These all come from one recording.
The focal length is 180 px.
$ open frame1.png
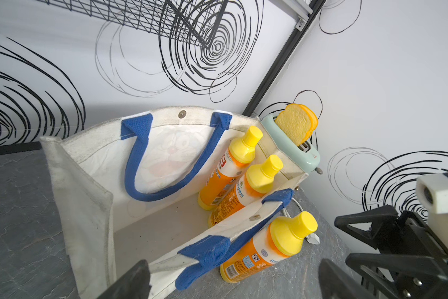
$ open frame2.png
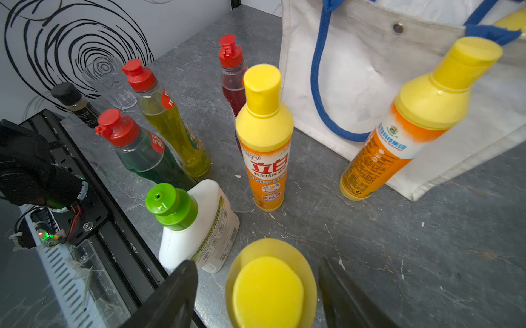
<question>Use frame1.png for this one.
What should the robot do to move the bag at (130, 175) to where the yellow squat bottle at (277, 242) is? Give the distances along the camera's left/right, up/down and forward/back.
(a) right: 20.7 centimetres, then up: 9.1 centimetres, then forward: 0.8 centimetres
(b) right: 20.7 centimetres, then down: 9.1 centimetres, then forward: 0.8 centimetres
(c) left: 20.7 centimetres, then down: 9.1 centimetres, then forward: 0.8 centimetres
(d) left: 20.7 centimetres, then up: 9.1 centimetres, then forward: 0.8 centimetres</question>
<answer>(b) right: 20.7 centimetres, then down: 9.1 centimetres, then forward: 0.8 centimetres</answer>
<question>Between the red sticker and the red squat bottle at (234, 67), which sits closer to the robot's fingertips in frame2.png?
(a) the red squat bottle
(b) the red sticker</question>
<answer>(b) the red sticker</answer>
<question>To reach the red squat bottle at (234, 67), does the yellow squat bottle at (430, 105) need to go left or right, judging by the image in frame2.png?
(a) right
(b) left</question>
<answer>(b) left</answer>
